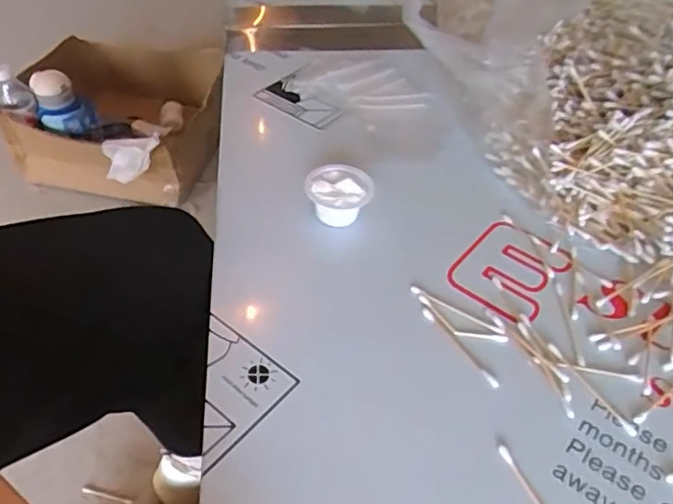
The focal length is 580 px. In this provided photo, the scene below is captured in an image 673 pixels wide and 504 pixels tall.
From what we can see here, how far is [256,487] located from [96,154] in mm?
882

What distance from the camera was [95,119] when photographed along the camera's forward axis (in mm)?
1114

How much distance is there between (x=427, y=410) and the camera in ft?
1.203

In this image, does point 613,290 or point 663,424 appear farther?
point 613,290

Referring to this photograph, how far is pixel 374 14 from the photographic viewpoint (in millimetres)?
749

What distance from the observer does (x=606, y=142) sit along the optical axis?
1.590 feet

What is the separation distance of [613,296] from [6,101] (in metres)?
1.086

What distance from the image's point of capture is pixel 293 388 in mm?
372

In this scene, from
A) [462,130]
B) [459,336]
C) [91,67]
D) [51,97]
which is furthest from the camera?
[91,67]

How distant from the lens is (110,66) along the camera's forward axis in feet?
4.314

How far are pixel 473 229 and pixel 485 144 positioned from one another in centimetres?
11.8

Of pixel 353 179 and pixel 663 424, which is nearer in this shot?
pixel 663 424

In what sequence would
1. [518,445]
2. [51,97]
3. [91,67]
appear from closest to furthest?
[518,445] < [51,97] < [91,67]

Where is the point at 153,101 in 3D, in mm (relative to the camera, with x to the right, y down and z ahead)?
(-425, -348, 1328)

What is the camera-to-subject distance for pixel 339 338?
0.403 m

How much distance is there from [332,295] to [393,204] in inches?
4.47

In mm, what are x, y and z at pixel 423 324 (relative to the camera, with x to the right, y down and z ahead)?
(60, 51, 412)

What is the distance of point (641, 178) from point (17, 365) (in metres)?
0.496

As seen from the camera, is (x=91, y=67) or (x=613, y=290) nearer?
(x=613, y=290)

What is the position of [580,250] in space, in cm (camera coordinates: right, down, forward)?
(18.9, -0.1, 46.7)

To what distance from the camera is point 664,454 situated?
0.357 meters

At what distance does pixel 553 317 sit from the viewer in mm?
421

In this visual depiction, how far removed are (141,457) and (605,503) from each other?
62.8 cm
